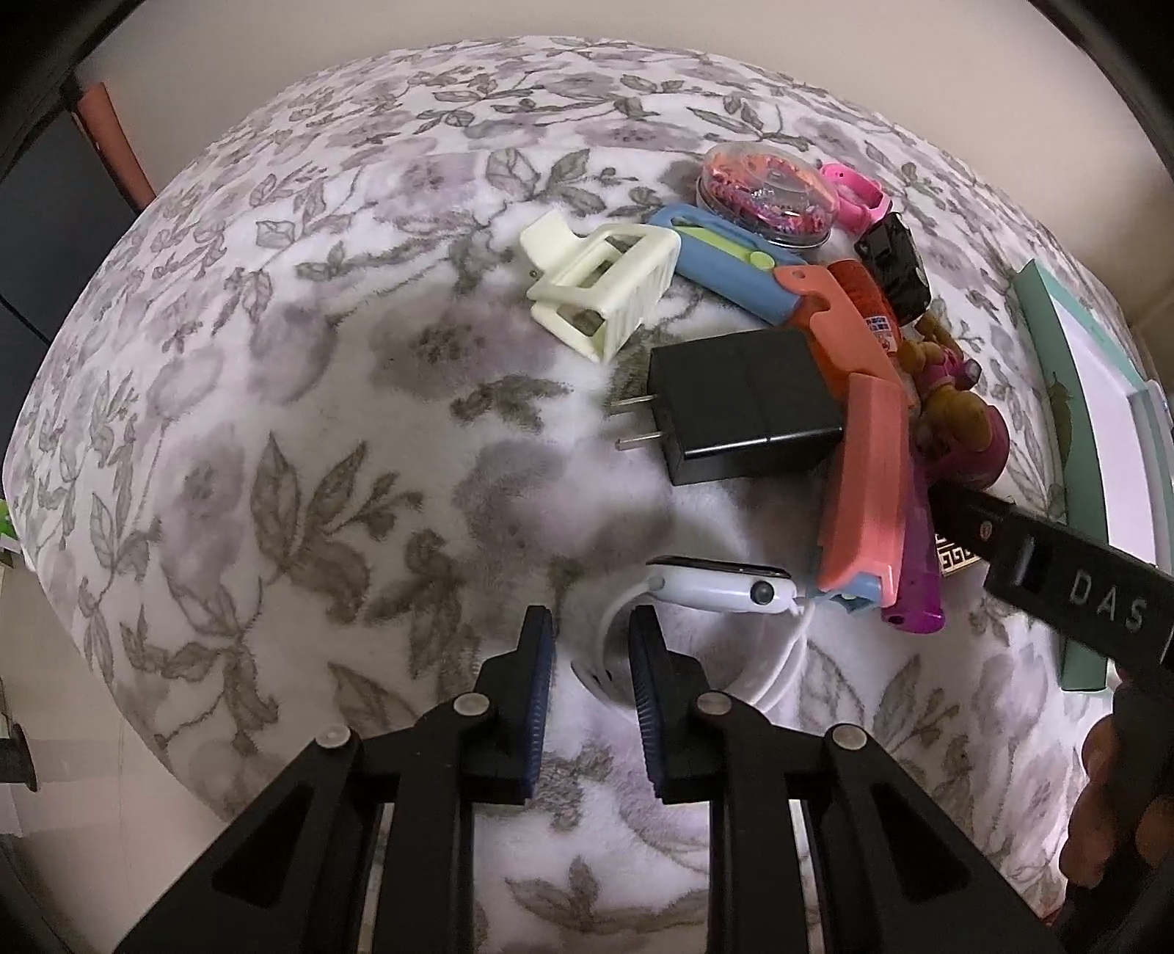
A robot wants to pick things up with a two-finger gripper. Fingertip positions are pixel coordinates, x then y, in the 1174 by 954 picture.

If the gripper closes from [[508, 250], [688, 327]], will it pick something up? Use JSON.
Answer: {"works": true}

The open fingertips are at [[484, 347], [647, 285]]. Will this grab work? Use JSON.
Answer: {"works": false, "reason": "finger_hits_object"}

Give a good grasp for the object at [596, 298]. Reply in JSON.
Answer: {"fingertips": [[516, 255], [670, 328]]}

